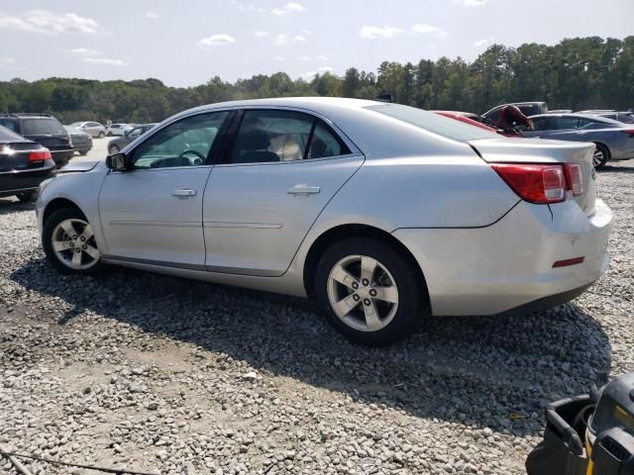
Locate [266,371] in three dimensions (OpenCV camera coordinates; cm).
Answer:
(-30, 82, 309)

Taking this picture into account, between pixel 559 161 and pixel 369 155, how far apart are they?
3.55 feet

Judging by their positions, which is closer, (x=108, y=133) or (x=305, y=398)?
(x=305, y=398)

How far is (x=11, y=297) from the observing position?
169 inches

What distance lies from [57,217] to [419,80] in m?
79.9

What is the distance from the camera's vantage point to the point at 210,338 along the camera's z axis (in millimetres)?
3533

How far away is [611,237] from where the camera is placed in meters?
5.90

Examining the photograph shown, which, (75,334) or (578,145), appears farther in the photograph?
(75,334)

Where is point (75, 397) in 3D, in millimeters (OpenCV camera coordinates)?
(-1348, 894, 2844)

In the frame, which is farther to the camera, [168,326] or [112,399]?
[168,326]

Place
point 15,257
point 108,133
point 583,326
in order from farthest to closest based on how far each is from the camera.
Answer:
point 108,133
point 15,257
point 583,326

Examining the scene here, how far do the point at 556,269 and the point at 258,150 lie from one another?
210cm

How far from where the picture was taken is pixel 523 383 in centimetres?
288

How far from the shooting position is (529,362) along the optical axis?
3088mm

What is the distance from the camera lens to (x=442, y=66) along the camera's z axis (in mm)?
79125

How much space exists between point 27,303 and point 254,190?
224cm

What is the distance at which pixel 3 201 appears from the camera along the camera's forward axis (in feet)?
32.1

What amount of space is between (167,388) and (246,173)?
152cm

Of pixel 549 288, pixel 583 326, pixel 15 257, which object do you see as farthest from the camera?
pixel 15 257

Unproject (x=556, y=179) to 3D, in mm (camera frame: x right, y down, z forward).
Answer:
(1310, -317, 2787)

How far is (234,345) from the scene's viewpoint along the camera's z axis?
342cm

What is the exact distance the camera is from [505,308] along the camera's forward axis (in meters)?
2.92

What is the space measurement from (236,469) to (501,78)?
79.5m
